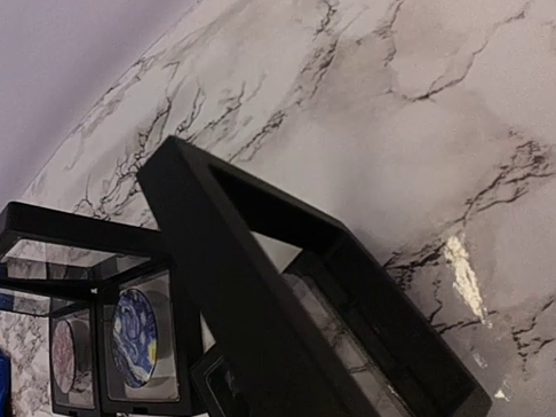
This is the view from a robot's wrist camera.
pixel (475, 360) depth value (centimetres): 9.0
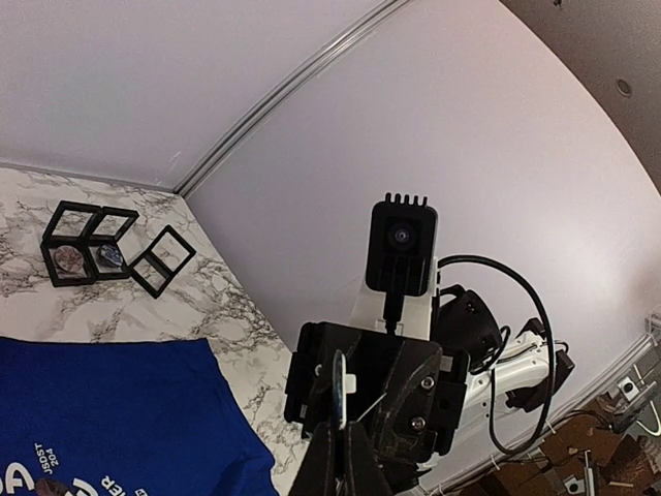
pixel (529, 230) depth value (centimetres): 67.9
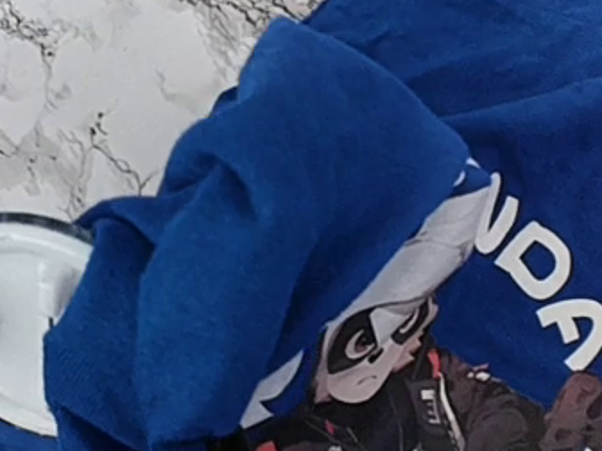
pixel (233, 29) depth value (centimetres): 31.3
